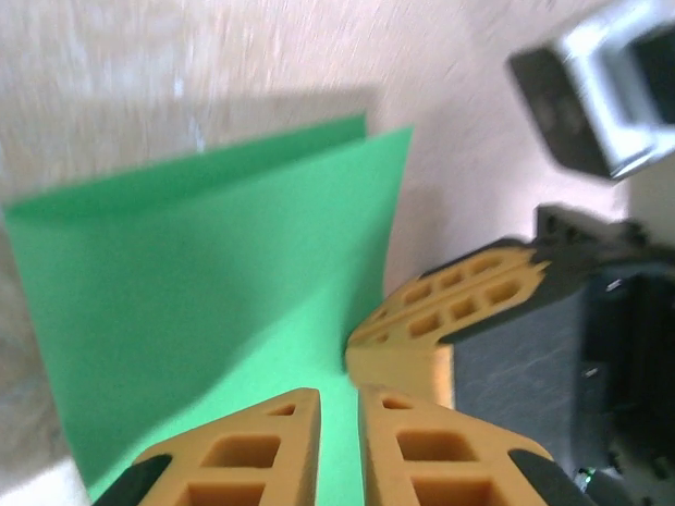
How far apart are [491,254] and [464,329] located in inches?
1.56

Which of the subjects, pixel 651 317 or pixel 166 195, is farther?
pixel 651 317

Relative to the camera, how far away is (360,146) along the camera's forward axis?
12.4 centimetres

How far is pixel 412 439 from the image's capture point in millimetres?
72

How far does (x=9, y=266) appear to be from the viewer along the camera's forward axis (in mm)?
71

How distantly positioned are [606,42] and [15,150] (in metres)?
0.122

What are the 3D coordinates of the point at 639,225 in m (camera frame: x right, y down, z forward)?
(0.096, -0.009, 0.135)

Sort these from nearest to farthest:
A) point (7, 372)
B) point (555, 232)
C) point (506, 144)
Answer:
1. point (7, 372)
2. point (555, 232)
3. point (506, 144)

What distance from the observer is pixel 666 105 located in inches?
3.78

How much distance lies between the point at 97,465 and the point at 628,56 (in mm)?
147

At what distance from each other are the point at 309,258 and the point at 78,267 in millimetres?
59

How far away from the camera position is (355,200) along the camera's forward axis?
12.6 cm

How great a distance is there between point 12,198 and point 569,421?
0.449 ft

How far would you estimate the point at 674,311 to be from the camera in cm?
10.8

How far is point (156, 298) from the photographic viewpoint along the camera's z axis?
0.271ft

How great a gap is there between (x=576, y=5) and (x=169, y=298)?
23.5 cm

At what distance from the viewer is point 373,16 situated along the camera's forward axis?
0.384ft

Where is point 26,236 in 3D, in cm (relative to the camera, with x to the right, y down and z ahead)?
(-5.3, -0.3, 7.1)

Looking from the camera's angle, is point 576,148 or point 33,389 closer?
point 33,389

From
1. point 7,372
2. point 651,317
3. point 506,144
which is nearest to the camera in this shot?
point 7,372

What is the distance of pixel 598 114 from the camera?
105 mm

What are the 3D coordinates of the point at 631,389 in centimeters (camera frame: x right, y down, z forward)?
(8.1, 3.7, 11.6)
